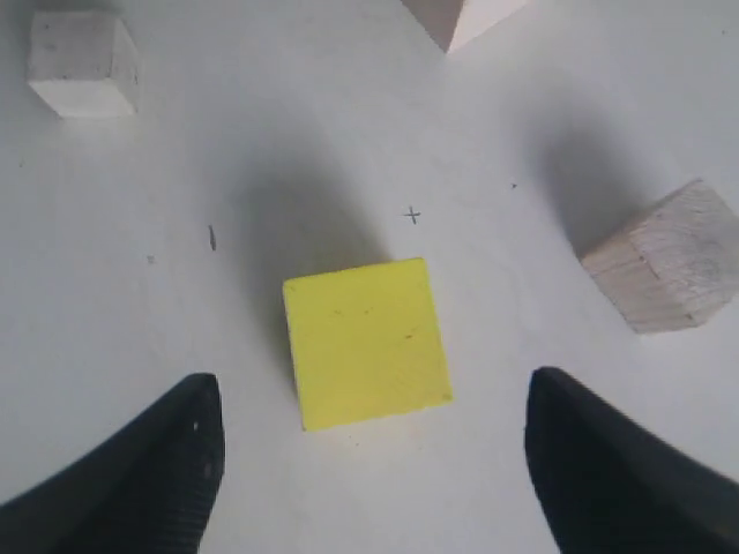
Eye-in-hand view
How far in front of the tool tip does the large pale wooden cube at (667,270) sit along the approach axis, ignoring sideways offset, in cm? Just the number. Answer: 13.6
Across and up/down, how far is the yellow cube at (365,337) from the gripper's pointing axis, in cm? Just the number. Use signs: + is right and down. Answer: [-0.1, 3.8]
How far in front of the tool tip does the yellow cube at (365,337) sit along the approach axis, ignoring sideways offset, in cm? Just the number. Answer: 10.1
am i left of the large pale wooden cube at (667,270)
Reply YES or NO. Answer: YES
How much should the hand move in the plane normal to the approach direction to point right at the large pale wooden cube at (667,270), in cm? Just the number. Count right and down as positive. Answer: [13.5, 2.3]
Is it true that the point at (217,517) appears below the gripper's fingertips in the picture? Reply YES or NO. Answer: YES
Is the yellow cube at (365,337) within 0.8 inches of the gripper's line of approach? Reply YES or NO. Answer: NO
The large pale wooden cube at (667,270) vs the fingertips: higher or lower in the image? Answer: higher
